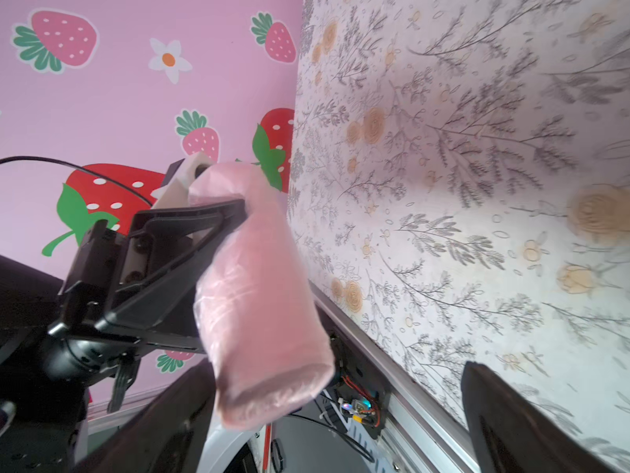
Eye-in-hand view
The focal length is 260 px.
the spot at pixel [104, 84] range from camera = 432mm
the spot at pixel [288, 181] distance from viewpoint = 602mm
the spot at pixel [230, 41] depth value = 489mm
viewer distance to the spot at pixel [240, 54] = 502mm
closest to lens, the spot at pixel [160, 156] or the spot at pixel [468, 21] = the spot at pixel [468, 21]
the spot at pixel [240, 54] to the spot at pixel [230, 41] straight line = 25mm
the spot at pixel [272, 145] to the spot at pixel [288, 181] straight line = 78mm
